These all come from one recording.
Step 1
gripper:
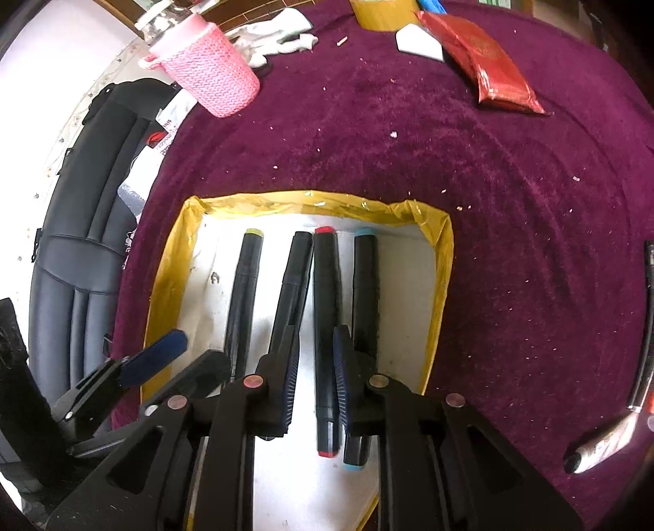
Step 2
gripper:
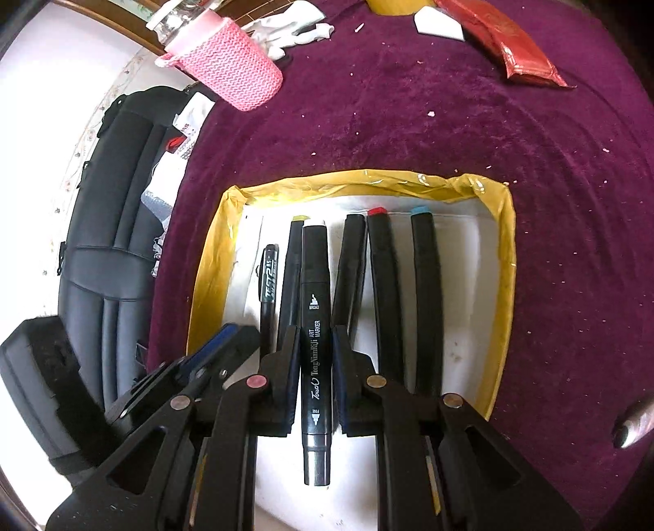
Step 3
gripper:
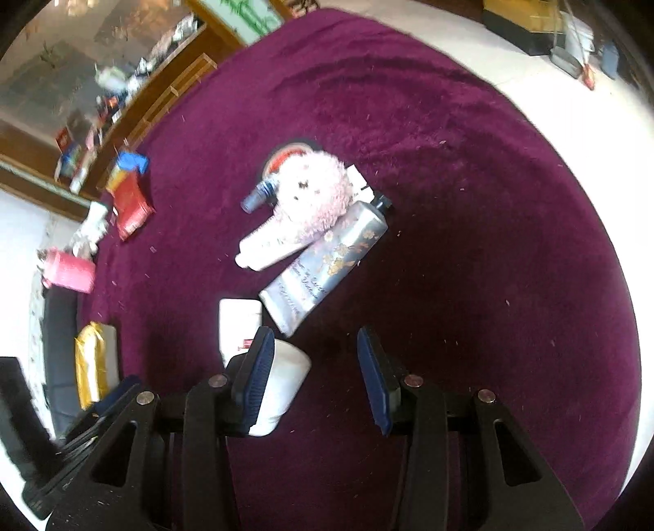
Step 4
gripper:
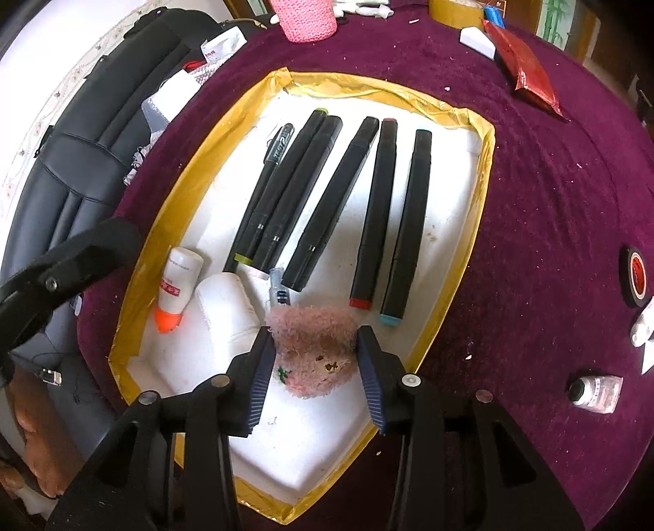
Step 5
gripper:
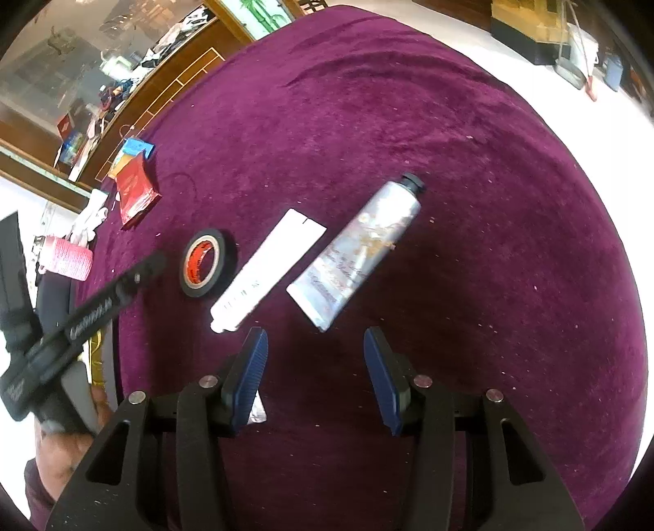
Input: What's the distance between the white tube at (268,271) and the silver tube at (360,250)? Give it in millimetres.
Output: The direct distance between the white tube at (268,271) and the silver tube at (360,250) works out to 65 mm.
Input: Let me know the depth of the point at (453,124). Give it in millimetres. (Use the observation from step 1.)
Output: As far as I can tell, the point at (453,124) is 155 mm from the camera.
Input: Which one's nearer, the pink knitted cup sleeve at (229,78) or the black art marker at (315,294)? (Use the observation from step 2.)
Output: Checking the pink knitted cup sleeve at (229,78) against the black art marker at (315,294), the one with less depth is the black art marker.
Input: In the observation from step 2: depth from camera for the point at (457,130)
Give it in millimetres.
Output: The estimated depth of the point at (457,130) from the camera is 141 mm.
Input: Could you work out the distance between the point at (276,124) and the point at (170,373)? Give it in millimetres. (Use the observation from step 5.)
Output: The point at (276,124) and the point at (170,373) sit about 275 mm from each other.
